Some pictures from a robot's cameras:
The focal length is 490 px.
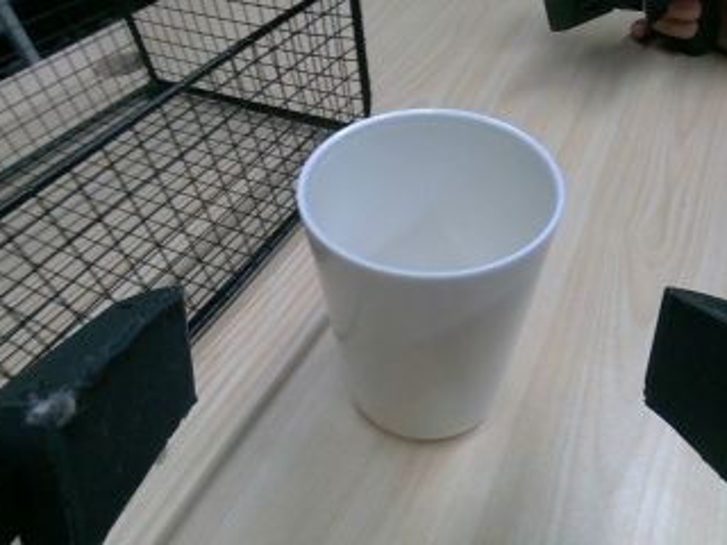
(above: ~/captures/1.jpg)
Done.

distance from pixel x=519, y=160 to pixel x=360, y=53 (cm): 17.0
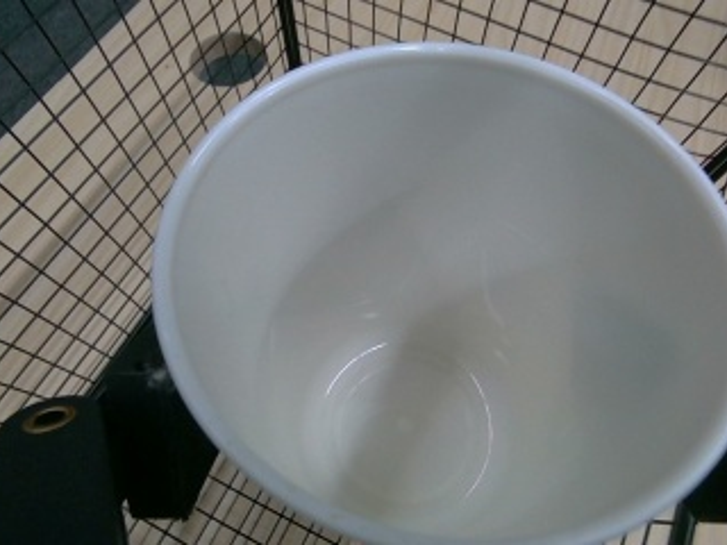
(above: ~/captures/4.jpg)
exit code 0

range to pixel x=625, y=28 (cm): 33.7
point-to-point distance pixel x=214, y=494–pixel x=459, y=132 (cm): 19.6
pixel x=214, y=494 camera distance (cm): 21.2
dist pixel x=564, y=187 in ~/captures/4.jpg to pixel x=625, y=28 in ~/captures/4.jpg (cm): 34.5
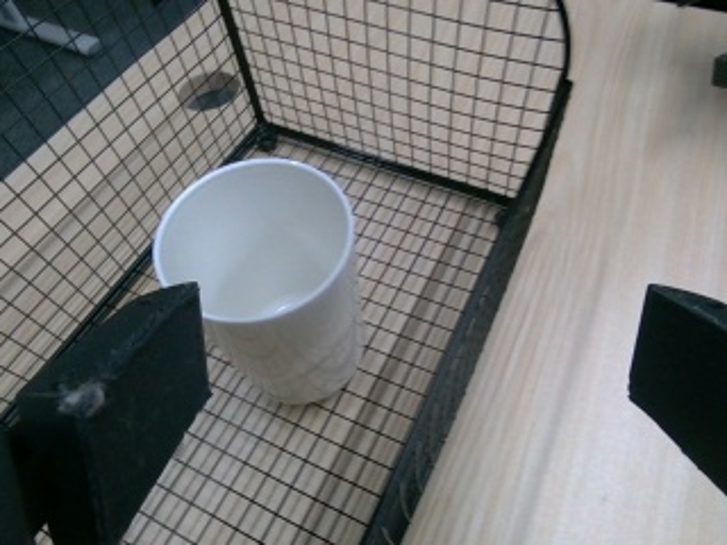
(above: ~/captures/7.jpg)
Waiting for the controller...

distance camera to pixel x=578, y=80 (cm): 37.6
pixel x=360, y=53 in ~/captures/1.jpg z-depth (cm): 28.2
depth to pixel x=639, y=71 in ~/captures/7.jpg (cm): 37.7
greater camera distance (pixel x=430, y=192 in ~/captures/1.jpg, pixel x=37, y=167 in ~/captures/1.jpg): pixel x=37, y=167 in ~/captures/1.jpg
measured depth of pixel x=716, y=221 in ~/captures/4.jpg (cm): 5.3
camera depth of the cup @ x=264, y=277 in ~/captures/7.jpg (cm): 26.1
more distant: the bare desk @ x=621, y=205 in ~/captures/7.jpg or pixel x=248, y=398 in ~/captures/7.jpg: bare desk @ x=621, y=205 in ~/captures/7.jpg
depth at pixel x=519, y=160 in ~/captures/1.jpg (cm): 14.8
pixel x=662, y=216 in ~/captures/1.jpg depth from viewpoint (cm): 25.8
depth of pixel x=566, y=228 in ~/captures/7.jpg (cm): 30.3
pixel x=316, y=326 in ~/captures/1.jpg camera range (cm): 22.9
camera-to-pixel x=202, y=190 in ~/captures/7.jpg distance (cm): 19.6
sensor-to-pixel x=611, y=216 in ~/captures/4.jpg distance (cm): 6.7
